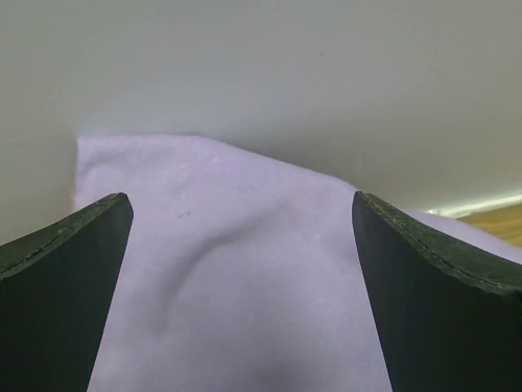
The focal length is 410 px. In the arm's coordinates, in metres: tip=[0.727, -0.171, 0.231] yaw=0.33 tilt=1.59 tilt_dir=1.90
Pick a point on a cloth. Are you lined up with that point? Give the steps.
Cloth: pixel (240, 304)
Going straight down, the gripper lands at: (252, 310)
Offset right in the picture ≈ -0.006 m
Offset up in the picture ≈ 0.003 m
Picture right, in the arm's axes = (cos(yaw), sin(yaw)) = (cos(0.33), sin(0.33)) = (0.946, 0.324)
Picture up, in the arm's axes = (-sin(yaw), cos(yaw)) = (-0.324, 0.946)
Move = offset right · picture right + offset up · picture up = -0.006 · (0.946, 0.324) + 0.003 · (-0.324, 0.946) = (-0.007, 0.001) m
New position = tip + move = (0.727, -0.171) + (-0.007, 0.001) = (0.720, -0.170) m
Length of the move = √((-0.007)² + 0.001²) = 0.007 m
Lined up (within 0.02 m)? 0.007 < 0.02, so yes
